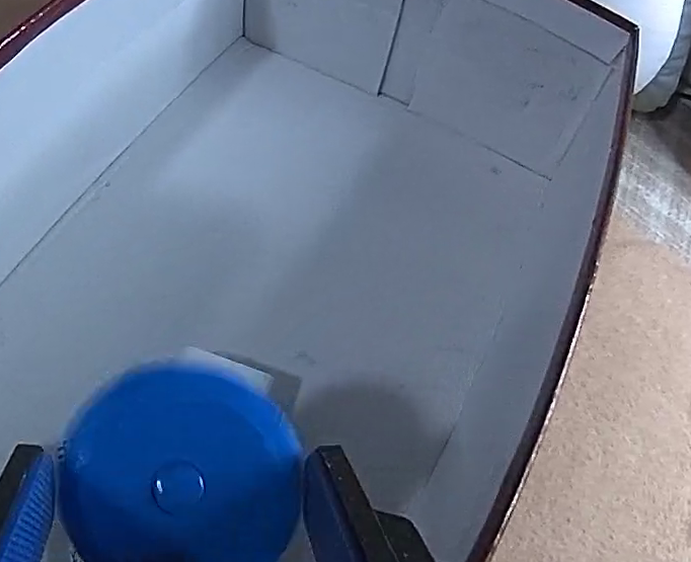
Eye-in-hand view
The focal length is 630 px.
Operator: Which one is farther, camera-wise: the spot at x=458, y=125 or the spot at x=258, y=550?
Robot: The spot at x=458, y=125.
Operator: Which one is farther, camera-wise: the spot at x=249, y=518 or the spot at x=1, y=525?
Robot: The spot at x=249, y=518.
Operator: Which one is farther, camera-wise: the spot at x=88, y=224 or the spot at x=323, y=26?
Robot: The spot at x=323, y=26.
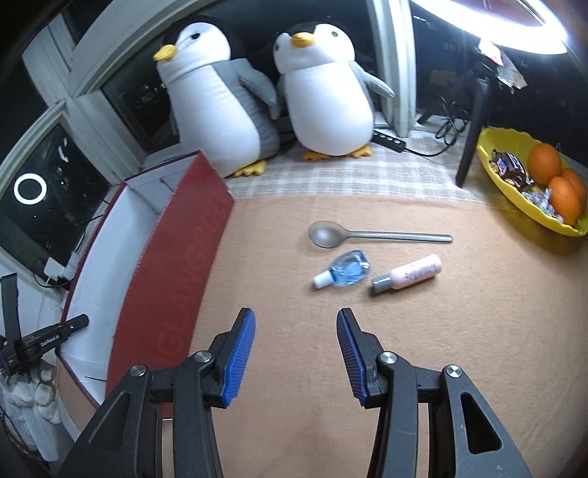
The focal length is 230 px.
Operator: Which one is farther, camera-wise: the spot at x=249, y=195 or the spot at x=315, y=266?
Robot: The spot at x=249, y=195.
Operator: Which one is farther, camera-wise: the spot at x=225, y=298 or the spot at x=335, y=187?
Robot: The spot at x=335, y=187.
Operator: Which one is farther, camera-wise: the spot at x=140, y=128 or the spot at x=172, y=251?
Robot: The spot at x=140, y=128.
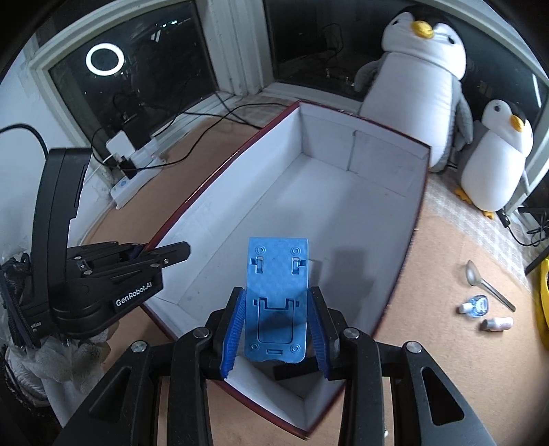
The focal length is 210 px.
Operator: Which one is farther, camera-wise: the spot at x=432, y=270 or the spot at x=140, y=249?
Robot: The spot at x=432, y=270.
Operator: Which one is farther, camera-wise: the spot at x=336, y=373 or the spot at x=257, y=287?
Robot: The spot at x=257, y=287.
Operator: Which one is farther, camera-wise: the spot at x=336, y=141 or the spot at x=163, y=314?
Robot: The spot at x=336, y=141.
